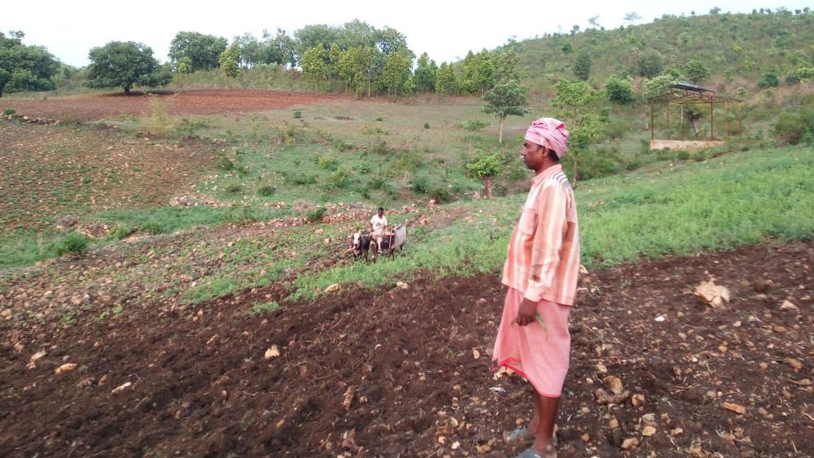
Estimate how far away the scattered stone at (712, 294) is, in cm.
386.5
